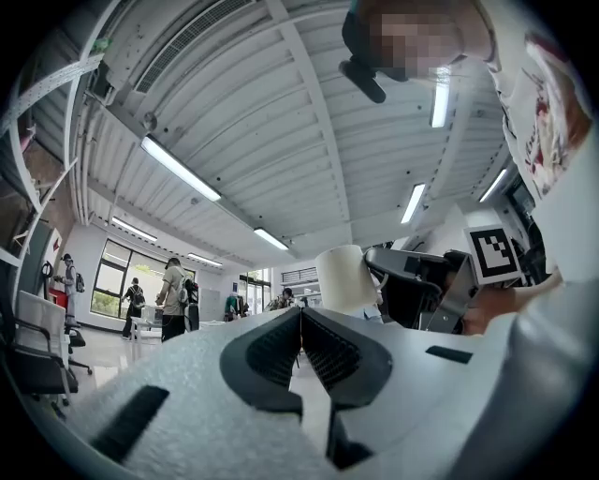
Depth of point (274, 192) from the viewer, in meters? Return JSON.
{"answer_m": 2.323}

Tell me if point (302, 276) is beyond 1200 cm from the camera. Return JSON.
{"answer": false}

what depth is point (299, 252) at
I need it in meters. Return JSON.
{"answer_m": 4.805}

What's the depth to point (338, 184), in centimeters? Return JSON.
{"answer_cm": 208.7}

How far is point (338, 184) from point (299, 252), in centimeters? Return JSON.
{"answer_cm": 307.9}

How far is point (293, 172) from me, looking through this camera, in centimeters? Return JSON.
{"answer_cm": 199.0}

